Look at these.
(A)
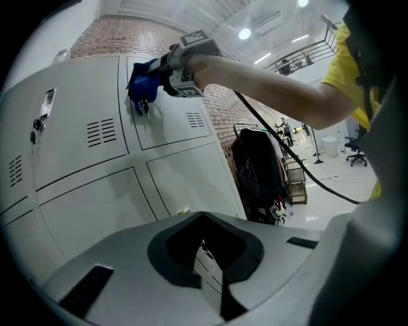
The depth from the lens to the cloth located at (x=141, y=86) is 0.17 metres.
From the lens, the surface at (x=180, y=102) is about 0.31 metres away.
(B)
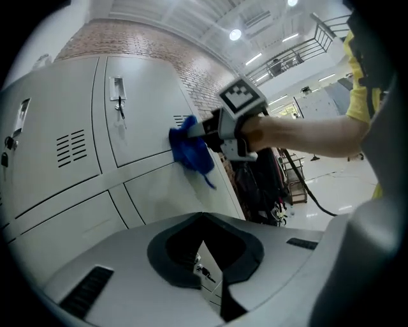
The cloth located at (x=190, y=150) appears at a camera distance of 0.23 metres.
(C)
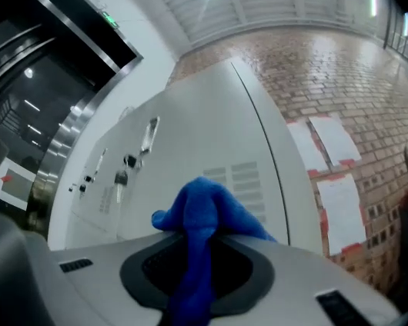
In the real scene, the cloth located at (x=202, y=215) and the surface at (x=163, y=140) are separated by 0.18 metres, point to point.
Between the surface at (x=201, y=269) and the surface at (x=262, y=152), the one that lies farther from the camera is the surface at (x=262, y=152).
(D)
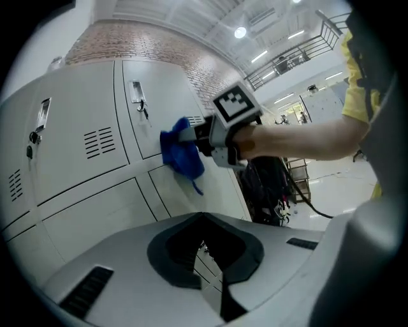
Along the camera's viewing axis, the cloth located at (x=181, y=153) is 0.23 metres out.
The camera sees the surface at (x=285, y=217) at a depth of 1.00 metres.
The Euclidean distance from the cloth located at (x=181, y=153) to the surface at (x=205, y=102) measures 1.16 metres.
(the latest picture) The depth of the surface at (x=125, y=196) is 0.16 metres.
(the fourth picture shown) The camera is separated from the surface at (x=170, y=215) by 0.21 metres.
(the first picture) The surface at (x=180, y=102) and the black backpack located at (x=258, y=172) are 0.90 metres apart.
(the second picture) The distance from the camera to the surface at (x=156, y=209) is 0.17 metres.
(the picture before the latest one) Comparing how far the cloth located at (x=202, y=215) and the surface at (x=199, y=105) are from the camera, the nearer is the cloth located at (x=202, y=215).
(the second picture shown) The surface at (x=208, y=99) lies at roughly 1.25 metres from the camera.
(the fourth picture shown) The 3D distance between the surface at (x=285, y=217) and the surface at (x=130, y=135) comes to 1.75 metres.
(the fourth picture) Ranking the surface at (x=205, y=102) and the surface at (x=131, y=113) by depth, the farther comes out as the surface at (x=205, y=102).
